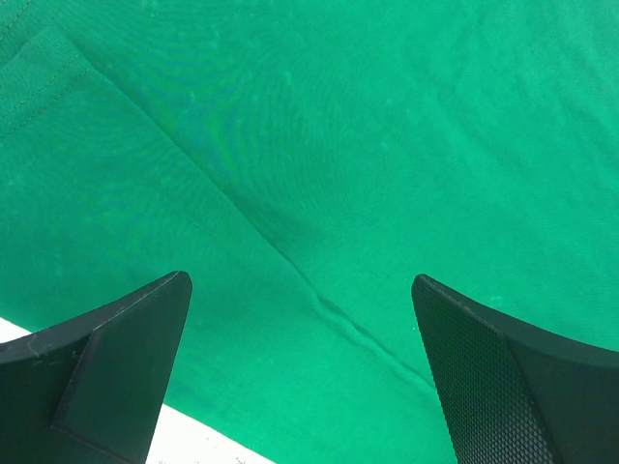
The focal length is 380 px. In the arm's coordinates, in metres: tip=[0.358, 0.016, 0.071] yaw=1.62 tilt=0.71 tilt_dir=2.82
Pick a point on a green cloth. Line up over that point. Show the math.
Green cloth: pixel (302, 154)
Where the gripper would land: (269, 248)
Offset right in the image ~ 0.017 m
Offset up in the image ~ 0.048 m
Image right, in the arm's axes = (cos(yaw), sin(yaw)) = (cos(1.62), sin(1.62)) = (-0.049, 0.999)
Image up, in the arm's axes = (-sin(yaw), cos(yaw)) = (-0.999, -0.049)
Move = offset right * image right + offset up * image up = 0.017 * (-0.049, 0.999) + 0.048 * (-0.999, -0.049) = (-0.049, 0.015) m
Goal = tip + move = (0.358, 0.016) + (-0.049, 0.015) = (0.309, 0.031) m
Distance to move = sqrt((-0.049)**2 + 0.015**2) = 0.051 m
Lined up before the move (within 0.02 m)? 0.051 >= 0.02, so no
